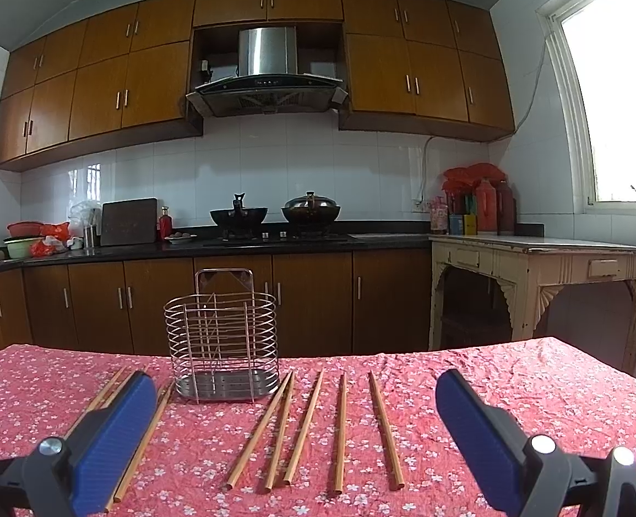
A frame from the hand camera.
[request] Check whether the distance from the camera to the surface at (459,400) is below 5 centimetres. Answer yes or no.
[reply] no
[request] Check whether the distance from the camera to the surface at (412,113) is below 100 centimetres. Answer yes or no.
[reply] no
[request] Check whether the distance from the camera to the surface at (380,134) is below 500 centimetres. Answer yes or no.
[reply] yes
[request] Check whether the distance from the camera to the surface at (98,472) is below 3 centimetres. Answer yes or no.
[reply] no
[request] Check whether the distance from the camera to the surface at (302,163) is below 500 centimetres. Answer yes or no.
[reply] yes
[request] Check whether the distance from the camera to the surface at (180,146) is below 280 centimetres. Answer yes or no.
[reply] yes
